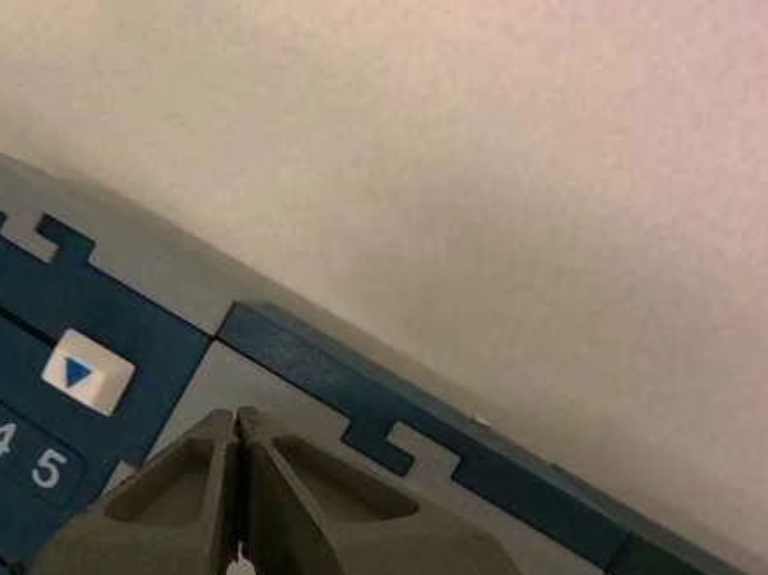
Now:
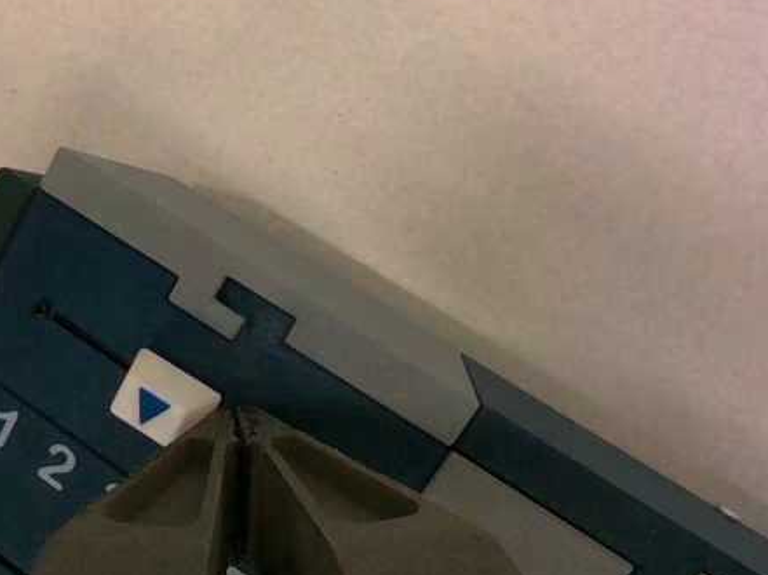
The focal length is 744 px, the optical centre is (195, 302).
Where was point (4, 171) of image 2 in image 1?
out of view
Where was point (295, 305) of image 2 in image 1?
[96, 233]
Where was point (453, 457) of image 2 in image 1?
[217, 346]
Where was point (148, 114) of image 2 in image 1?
[22, 118]
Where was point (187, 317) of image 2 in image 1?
[15, 249]
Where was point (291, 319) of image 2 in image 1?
[92, 244]
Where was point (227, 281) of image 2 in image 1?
[45, 217]
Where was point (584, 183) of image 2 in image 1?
[370, 166]
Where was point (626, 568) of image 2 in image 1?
[346, 424]
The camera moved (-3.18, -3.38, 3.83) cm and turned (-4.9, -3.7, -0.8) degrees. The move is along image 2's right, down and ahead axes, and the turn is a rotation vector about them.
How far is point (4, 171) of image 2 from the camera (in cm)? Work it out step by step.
In image 1: out of view, so can't triangulate
Depth ≈ 16.2 cm
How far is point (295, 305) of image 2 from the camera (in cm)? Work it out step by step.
In image 1: (96, 233)
Lens distortion: small
Corrected for the turn = (96, 233) rotated by (4.9, 3.7, 0.8) degrees = (145, 168)
Parallax in x = 145 - 295 = -150 px
Pixels from centre = 145 - 195 = -50 px
Depth = (focal length · move right - pixels from centre · move ahead) / parallax = (744 · (-3.18) - (-50) · 3.83) / (-150) = (-2365.92 - (-191.5)) / (-150) = -2174.42 / (-150) = 14.5 cm
